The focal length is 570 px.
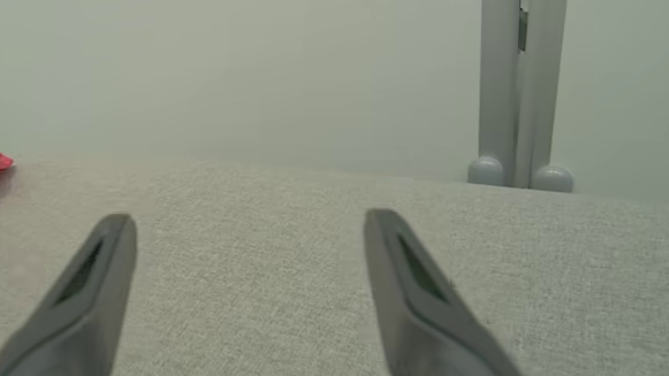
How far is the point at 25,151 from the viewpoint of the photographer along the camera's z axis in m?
1.001

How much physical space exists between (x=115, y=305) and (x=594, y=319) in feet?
0.767

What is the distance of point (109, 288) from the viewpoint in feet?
0.288

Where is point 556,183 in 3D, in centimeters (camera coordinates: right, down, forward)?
(24.0, -0.5, 67.6)

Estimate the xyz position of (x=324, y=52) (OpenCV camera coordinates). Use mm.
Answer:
(-13, -168, 714)

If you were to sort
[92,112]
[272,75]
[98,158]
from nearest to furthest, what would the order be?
1. [98,158]
2. [272,75]
3. [92,112]

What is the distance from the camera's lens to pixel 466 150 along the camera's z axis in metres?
0.713

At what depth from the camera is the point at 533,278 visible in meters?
0.295

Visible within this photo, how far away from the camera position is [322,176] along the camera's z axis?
16.85 inches

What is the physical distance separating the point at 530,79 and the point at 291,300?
456 mm

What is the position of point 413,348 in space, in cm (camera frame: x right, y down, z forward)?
(1.1, 2.4, 8.7)

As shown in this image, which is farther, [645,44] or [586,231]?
[645,44]

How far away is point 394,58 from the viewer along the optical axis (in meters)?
0.688

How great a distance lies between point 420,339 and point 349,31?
0.640m

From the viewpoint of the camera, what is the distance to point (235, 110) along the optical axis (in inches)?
31.51

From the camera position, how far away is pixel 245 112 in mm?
797

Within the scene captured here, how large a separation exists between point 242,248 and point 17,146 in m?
0.871

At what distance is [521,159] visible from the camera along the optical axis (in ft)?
2.264

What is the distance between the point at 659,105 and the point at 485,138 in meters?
0.167

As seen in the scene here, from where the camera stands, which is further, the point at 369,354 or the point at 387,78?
the point at 387,78

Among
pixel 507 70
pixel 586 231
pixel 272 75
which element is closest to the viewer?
pixel 586 231

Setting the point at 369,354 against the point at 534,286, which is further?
the point at 534,286

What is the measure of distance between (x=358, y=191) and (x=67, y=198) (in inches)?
9.00
